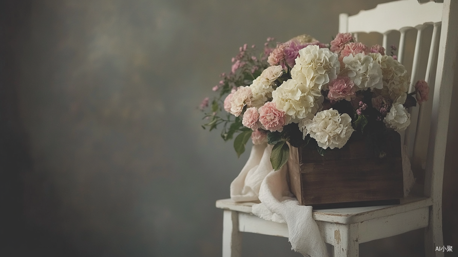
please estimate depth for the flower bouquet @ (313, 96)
107.3 centimeters

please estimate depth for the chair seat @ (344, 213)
107.2 centimeters

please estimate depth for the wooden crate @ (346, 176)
110.8 centimeters

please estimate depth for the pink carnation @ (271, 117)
106.6 centimeters

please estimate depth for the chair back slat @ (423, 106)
129.2 centimeters

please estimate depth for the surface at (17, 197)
163.3 centimeters

